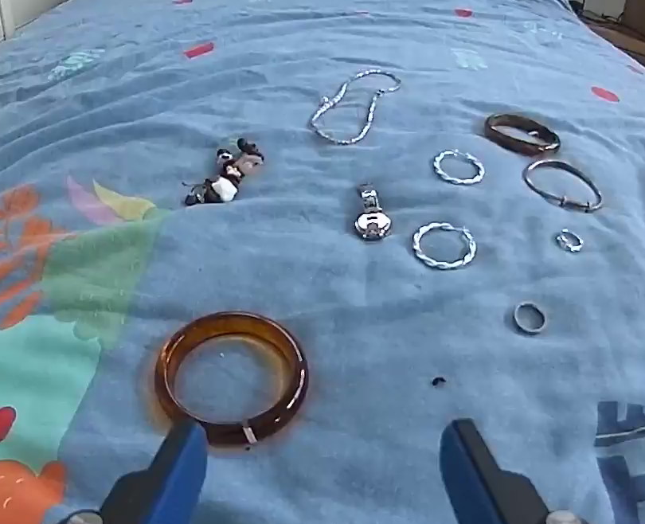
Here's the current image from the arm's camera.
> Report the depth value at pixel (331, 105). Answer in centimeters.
44.0
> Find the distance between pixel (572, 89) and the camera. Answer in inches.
22.1
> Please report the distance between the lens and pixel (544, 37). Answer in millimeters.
797
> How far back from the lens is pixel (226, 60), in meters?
0.521
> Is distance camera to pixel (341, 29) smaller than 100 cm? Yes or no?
Yes
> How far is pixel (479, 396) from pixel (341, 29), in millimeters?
590
